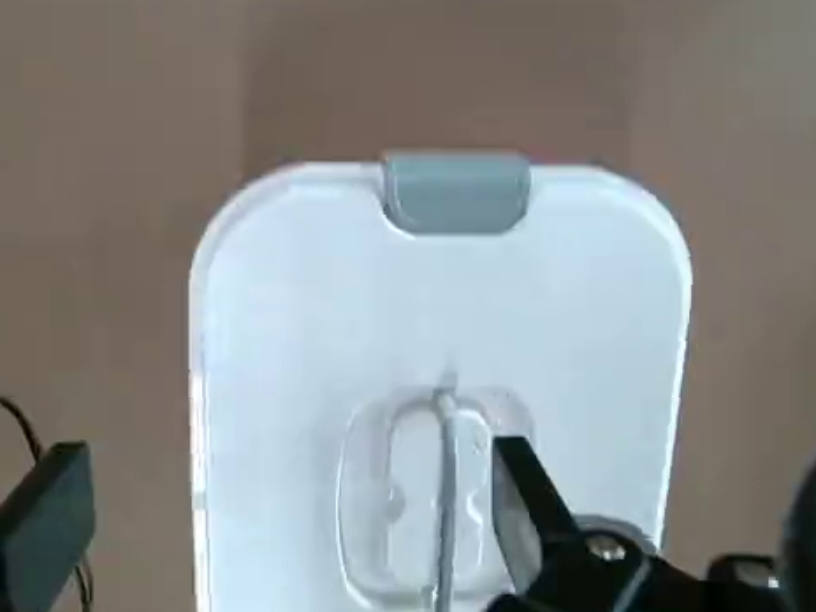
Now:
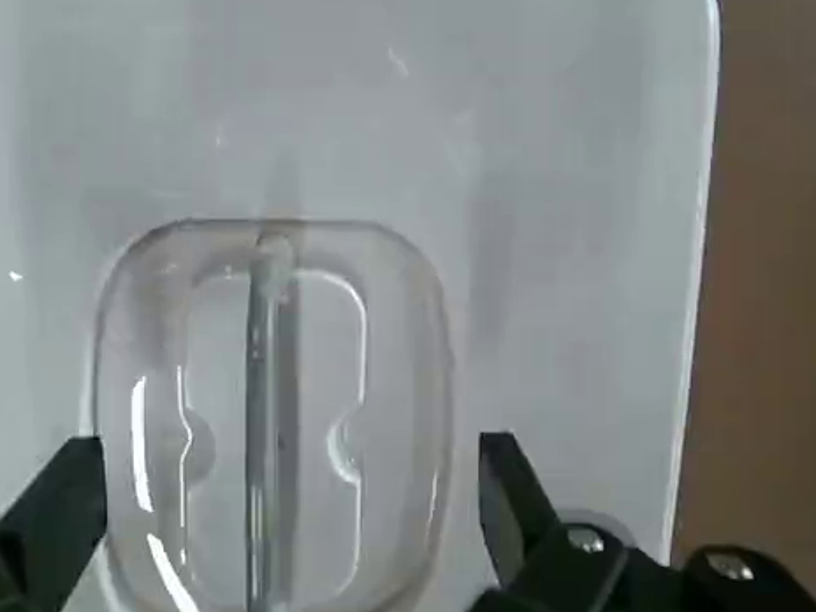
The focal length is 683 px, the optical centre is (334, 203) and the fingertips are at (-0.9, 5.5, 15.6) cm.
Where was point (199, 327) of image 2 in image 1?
[397, 440]
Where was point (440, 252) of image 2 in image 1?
[533, 398]
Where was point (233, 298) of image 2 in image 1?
[420, 423]
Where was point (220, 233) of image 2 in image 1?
[412, 393]
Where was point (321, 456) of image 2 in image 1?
[463, 507]
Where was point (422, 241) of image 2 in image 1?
[523, 393]
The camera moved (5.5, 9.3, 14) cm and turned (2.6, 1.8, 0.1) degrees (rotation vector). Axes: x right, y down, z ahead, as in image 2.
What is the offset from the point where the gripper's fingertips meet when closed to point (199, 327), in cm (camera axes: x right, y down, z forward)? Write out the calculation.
Match in image 1: (397, 440)
Lens distortion: small
With the camera's turn undone = (397, 440) rotated by (-2.6, -1.8, -0.1) degrees = (377, 475)
Disparity in x = 377 − 199 = 178 px
Pixels from centre = 377 − 334 = 43 px
Depth = (focal length × move right − pixels from centre × move ahead) ÷ disparity = (683 × 5.5 − 43 × 14) ÷ 178 = (3756.5 − 602) ÷ 178 = 3154.5 ÷ 178 = 17.7 cm
Right of the camera = (x − centre x) × depth ÷ focal length = (199 − 334) × 17.7 ÷ 683 = -3.5 cm
Down from the camera = (y − centre y) × depth ÷ focal length = (327 − 203) × 17.7 ÷ 683 = 3.2 cm
Offset = (right, down, depth) − fingertips = (-3.5, 3.2, 17.7) − (-0.9, 5.5, 15.6) = (-2.6, -2.3, 2.1) cm
Would the fingertips close on that exact spot? no
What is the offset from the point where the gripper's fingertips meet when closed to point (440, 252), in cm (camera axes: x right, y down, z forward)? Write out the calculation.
Match in image 1: (533, 398)
Lens distortion: small
With the camera's turn undone = (533, 398) rotated by (-2.6, -1.8, -0.1) degrees = (513, 430)
Disparity in y = 430 − 252 = 178 px
Pixels from centre = 430 − 203 = 227 px
Depth = (focal length × move down − pixels from centre × move ahead) ÷ disparity = (683 × 9.3 − 227 × 14) ÷ 178 = (6351.9 − 3178) ÷ 178 = 3173.9 ÷ 178 = 17.8 cm
Right of the camera = (x − centre x) × depth ÷ focal length = (440 − 334) × 17.8 ÷ 683 = 2.8 cm
Down from the camera = (y − centre y) × depth ÷ focal length = (252 − 203) × 17.8 ÷ 683 = 1.3 cm
Offset = (right, down, depth) − fingertips = (2.8, 1.3, 17.8) − (-0.9, 5.5, 15.6) = (3.7, -4.2, 2.2) cm
Would the fingertips close on that exact spot? no
